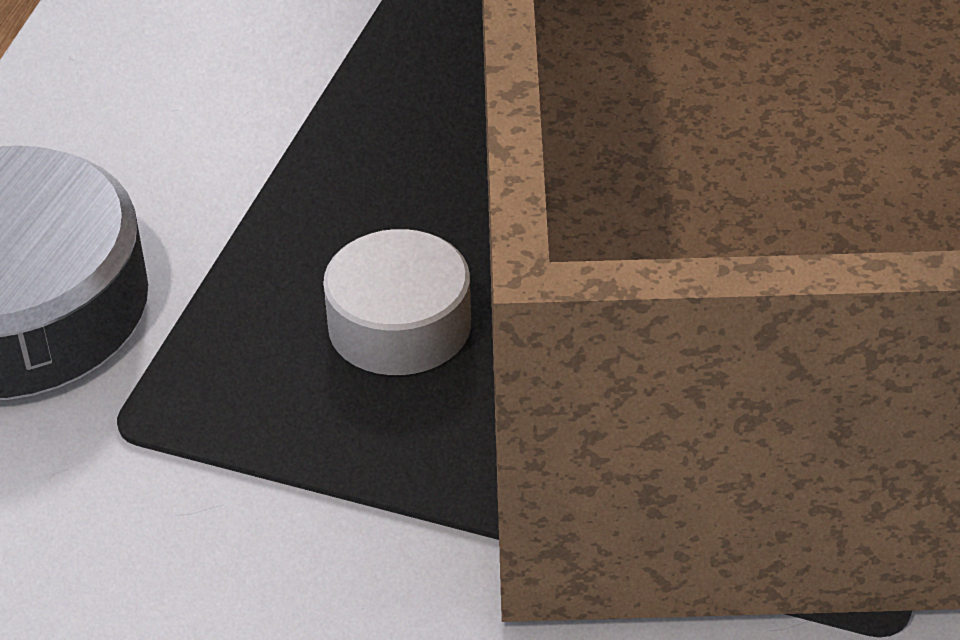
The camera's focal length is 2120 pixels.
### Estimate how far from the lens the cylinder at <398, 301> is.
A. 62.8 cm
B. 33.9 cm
A

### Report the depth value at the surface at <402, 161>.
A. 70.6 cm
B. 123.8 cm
A

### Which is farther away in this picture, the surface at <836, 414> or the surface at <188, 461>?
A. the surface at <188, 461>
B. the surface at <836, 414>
A

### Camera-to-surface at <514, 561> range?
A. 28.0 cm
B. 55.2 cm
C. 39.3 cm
B

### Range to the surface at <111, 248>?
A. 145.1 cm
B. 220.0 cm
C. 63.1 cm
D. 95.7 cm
C

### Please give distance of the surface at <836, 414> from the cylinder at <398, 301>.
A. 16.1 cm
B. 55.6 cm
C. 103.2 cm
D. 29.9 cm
A

